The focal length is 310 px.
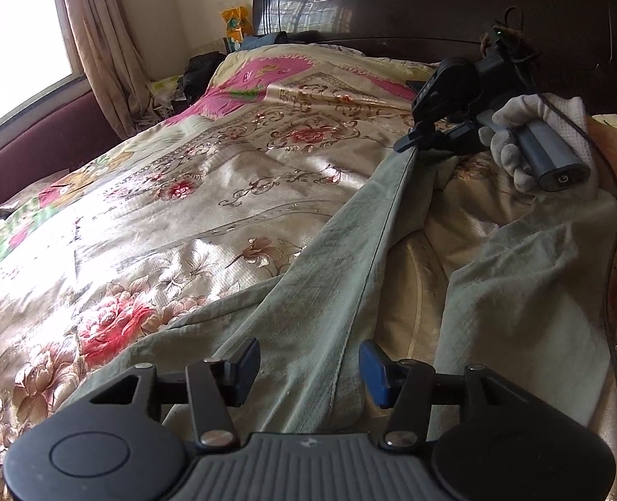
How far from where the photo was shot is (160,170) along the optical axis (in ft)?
1.874

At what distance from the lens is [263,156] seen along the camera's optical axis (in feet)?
1.779

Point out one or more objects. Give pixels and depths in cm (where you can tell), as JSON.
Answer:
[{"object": "grey-green pants", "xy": [340, 275]}, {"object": "floral bedspread", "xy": [146, 199], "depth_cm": 48.5}]

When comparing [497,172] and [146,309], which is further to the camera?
[497,172]

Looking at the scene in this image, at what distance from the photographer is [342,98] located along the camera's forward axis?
2.045ft

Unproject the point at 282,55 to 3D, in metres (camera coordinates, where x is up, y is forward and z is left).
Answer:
(0.592, 0.817, 0.076)

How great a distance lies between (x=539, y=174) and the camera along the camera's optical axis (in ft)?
0.582

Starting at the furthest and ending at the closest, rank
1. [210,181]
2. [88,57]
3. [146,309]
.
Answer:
[88,57], [210,181], [146,309]

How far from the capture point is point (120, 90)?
1539 mm

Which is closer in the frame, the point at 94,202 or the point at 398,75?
the point at 94,202

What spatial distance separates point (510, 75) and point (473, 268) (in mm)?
174

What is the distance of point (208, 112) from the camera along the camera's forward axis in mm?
786

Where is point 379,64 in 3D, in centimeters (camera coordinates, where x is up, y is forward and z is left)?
(48.9, 70.6, -18.3)

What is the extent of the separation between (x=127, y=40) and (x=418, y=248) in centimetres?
215.7

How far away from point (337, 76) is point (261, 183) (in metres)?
0.401

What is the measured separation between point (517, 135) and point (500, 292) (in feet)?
0.411

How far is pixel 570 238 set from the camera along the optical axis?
0.735 feet

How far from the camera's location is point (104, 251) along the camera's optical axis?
0.376 metres
